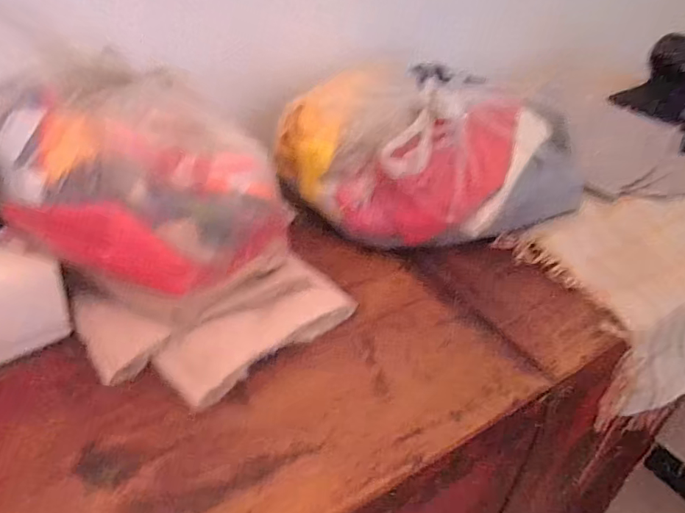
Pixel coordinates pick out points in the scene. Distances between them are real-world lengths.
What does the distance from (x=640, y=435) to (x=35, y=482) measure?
0.624 metres

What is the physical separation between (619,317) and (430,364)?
20.5 cm

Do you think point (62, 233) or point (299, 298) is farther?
point (299, 298)

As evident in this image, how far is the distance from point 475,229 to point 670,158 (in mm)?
306

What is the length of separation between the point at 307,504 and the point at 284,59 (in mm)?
555

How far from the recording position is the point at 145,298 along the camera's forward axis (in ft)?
1.292

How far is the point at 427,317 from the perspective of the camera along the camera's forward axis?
0.484m

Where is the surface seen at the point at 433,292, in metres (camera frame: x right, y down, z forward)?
(0.094, 0.037, 0.522)

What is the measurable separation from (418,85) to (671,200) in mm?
337

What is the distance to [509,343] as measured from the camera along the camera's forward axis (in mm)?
464

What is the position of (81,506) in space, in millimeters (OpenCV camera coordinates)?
(-169, 162, 329)

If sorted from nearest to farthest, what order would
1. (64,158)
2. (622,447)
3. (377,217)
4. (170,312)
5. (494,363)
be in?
(64,158), (170,312), (494,363), (377,217), (622,447)

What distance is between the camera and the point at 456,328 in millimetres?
474

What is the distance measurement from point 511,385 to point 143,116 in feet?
1.188

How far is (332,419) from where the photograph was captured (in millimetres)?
386

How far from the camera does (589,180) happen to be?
618 millimetres

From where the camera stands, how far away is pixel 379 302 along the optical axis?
500mm

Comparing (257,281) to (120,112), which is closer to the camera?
(120,112)

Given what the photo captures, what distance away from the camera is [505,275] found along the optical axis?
53.8cm

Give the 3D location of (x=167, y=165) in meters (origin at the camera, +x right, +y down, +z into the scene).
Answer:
(-0.132, -0.069, 0.383)

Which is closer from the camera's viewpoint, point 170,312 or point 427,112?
point 170,312

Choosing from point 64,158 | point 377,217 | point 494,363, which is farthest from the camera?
point 377,217

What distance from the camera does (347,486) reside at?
34.9 cm
